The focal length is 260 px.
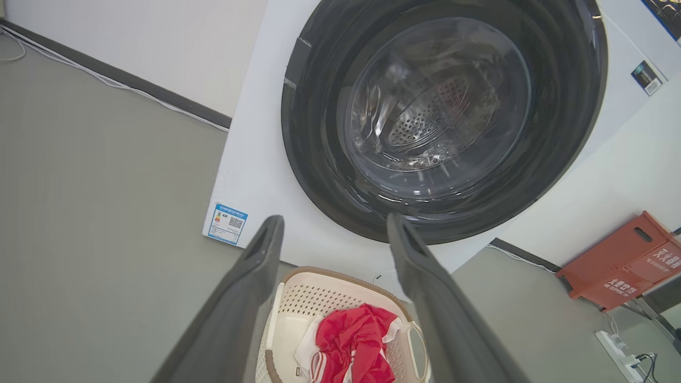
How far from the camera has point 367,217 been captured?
0.521 m

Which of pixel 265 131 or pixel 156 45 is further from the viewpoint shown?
pixel 156 45

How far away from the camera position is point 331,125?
1.414ft

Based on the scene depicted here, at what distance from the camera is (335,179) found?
479mm

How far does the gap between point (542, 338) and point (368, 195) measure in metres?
0.968

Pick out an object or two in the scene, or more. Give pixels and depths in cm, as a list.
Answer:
- basket (298, 302): 55.9 cm
- power strip (617, 343): 107.9 cm
- red crate (623, 260): 110.7 cm

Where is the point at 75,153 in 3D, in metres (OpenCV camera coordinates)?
(-0.680, -0.077, 0.642)

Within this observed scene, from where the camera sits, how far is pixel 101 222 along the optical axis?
0.549m

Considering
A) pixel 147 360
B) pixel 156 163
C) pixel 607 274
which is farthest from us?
pixel 607 274

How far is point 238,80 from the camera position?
0.949 metres

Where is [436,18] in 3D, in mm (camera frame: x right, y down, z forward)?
(130, -218, 335)

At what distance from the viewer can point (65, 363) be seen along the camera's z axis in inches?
14.23

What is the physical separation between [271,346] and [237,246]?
0.290 m

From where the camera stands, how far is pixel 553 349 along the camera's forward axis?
34.96 inches

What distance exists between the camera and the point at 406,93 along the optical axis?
0.439 metres

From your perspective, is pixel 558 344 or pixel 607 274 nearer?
pixel 558 344

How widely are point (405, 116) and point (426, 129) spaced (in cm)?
4.8

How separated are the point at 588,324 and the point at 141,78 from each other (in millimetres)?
2186
